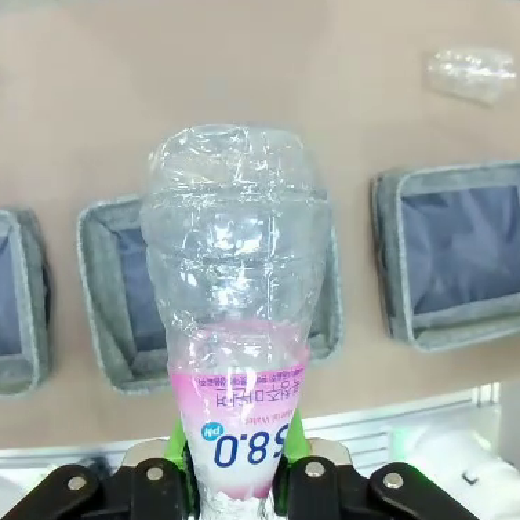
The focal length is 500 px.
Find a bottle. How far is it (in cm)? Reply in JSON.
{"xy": [235, 210], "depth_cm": 10.3}
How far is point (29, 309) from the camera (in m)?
0.548
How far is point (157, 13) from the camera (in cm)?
58.5
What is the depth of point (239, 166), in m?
0.107
